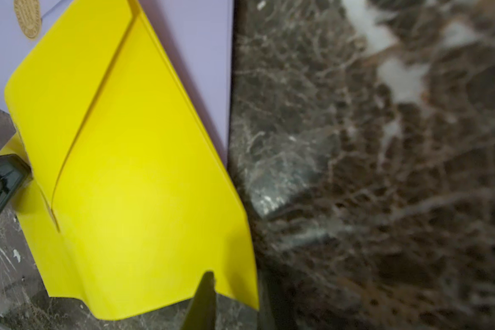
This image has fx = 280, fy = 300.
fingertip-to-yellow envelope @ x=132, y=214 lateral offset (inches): left 1.7
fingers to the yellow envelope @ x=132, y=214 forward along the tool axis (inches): 1.0
